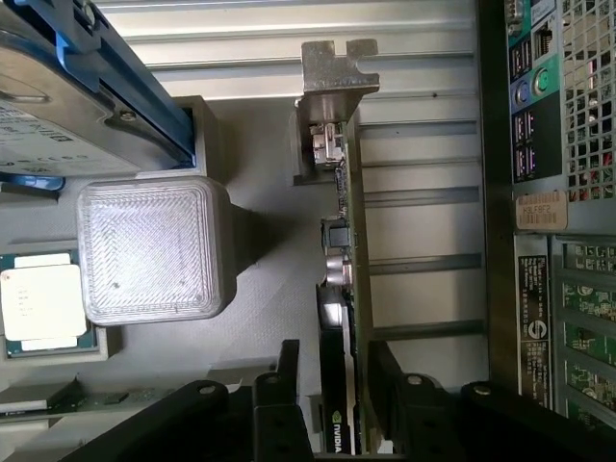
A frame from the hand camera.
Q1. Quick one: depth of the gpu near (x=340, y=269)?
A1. 144mm.

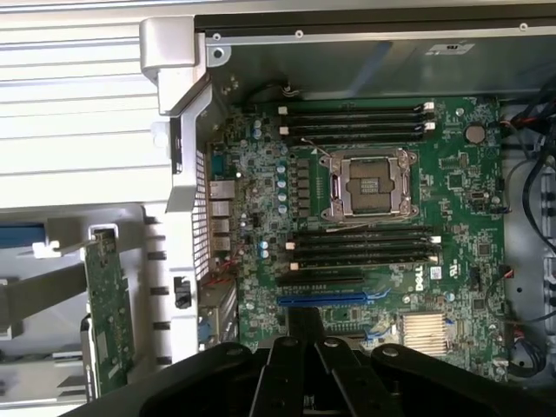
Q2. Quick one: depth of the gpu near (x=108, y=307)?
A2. 320mm.

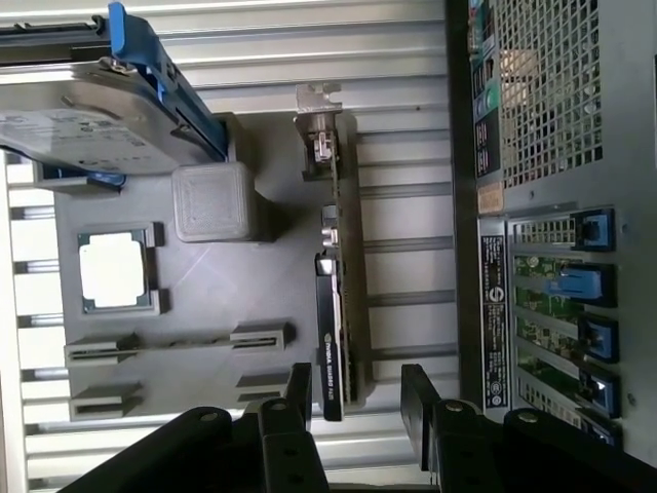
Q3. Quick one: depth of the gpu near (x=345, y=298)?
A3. 221mm.

